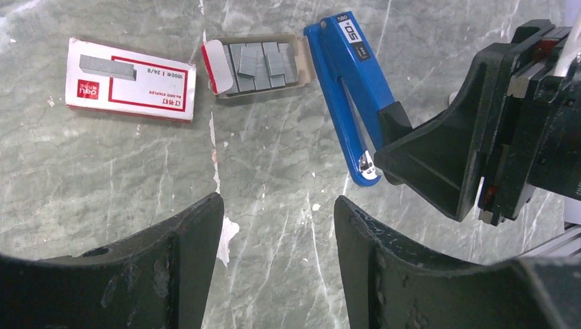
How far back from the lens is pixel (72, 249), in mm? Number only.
177
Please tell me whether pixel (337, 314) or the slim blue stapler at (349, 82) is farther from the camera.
pixel (337, 314)
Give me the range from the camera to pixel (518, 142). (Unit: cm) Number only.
13.9
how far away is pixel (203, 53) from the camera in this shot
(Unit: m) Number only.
0.199
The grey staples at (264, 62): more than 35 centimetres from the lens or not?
No
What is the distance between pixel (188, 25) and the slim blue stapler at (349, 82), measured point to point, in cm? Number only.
12.8
